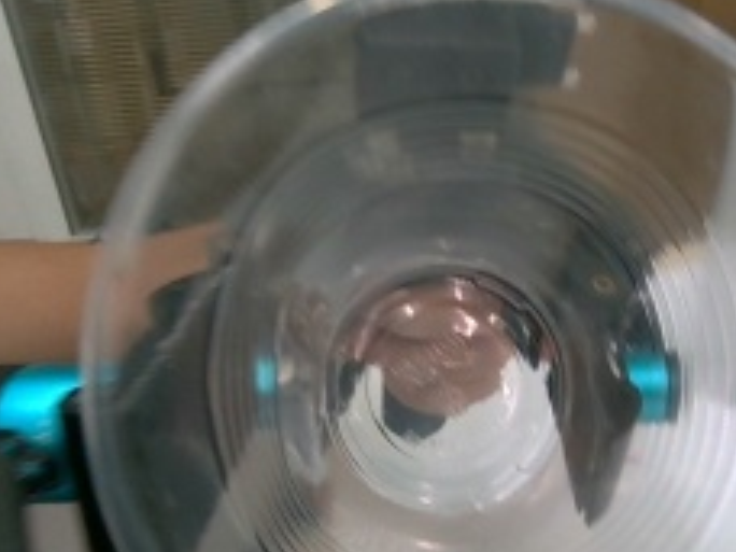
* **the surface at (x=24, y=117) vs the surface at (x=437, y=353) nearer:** The surface at (x=437, y=353)
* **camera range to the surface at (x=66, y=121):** 248 cm
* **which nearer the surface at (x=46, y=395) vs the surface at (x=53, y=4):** The surface at (x=46, y=395)
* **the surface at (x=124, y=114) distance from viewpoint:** 247 cm
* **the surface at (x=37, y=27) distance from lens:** 236 cm
